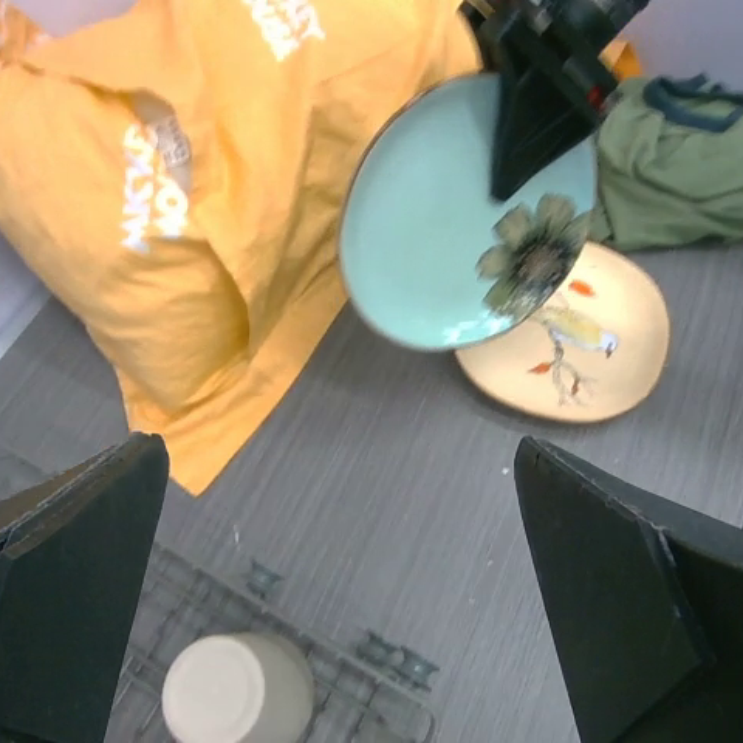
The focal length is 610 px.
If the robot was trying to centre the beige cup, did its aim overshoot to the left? No
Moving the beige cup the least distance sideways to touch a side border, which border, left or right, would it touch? Left
